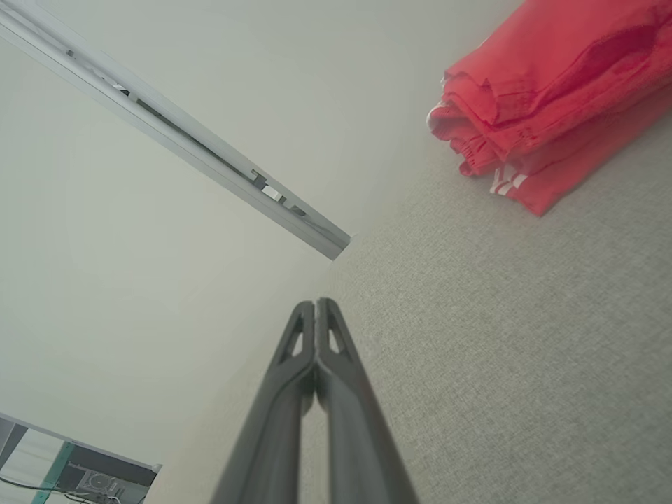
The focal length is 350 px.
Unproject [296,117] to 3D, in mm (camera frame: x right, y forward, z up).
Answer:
(-66, 557, 219)

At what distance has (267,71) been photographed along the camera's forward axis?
1.687 feet

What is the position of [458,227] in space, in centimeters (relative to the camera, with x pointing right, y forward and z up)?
(9.4, 27.5, 1.9)

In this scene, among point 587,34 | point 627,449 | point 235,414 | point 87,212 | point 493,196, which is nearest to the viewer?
point 627,449

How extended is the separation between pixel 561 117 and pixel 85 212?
2.322 feet

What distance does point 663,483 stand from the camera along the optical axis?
0.117 m

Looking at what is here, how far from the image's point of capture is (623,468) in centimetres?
12.8

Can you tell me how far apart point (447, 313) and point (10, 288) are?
85.9 centimetres

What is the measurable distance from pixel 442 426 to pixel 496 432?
31 mm

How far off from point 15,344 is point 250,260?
23.51 inches

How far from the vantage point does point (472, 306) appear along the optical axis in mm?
219

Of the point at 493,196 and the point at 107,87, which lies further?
the point at 107,87

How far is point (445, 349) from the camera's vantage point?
0.712 ft

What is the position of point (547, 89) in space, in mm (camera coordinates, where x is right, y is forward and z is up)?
(116, 194, 90)

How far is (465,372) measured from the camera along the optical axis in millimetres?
198

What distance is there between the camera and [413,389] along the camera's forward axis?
219 mm

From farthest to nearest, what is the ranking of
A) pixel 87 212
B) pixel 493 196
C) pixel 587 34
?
pixel 87 212
pixel 493 196
pixel 587 34

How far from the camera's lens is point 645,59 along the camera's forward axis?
0.574 ft

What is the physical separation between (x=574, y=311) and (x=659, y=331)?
3.3cm

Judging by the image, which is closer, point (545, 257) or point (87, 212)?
point (545, 257)

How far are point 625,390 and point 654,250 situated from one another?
63mm

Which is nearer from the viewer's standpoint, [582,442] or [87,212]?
[582,442]

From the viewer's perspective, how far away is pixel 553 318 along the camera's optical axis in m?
0.176
